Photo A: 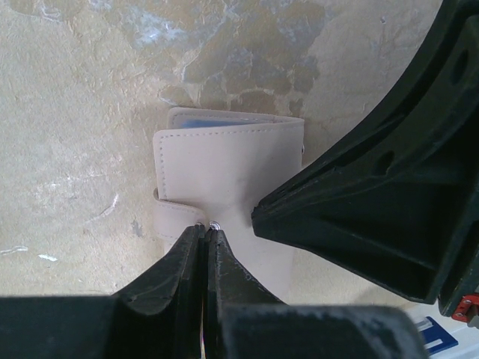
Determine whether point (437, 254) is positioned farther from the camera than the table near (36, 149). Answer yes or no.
No.
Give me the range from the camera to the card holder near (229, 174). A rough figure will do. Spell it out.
One hundred fifty-nine millimetres.
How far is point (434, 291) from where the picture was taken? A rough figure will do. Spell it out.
One hundred twenty-one millimetres.
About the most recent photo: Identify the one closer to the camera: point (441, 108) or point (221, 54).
Point (441, 108).
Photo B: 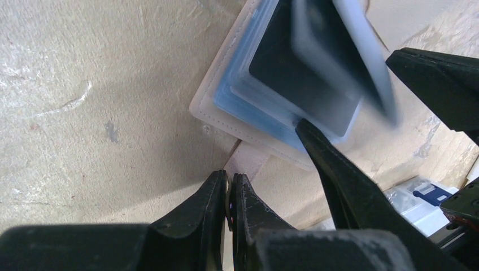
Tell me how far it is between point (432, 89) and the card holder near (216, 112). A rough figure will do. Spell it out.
One hundred fourteen millimetres.
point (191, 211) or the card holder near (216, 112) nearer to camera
Point (191, 211).
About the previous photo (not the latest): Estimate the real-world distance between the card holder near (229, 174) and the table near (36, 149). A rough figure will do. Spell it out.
One hundred three millimetres.
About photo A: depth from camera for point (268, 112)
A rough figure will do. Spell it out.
One hundred eighty-three millimetres.
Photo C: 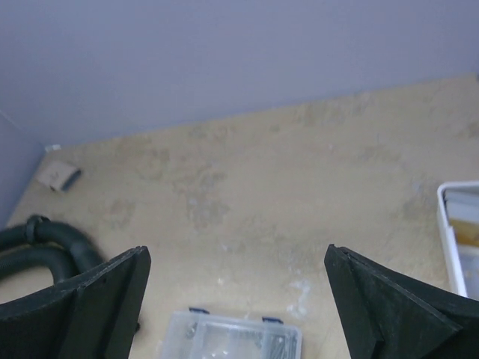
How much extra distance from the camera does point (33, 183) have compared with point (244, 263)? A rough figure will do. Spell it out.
Three hundred forty-six millimetres.
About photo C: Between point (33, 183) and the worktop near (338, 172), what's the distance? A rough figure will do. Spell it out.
Eight hundred sixteen millimetres.
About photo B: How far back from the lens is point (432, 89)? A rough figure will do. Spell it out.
One hundred twenty-five millimetres.
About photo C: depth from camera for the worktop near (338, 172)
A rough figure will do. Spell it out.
Five hundred ninety-eight millimetres.
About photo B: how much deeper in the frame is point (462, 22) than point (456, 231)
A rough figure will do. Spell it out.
Eighty-four millimetres.
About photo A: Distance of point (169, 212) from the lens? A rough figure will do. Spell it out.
One hundred fifty-six millimetres.
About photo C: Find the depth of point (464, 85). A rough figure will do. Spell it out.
Six hundred twelve millimetres.
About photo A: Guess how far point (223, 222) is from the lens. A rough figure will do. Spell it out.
One hundred sixty-six millimetres.
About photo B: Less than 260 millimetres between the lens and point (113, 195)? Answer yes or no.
Yes.
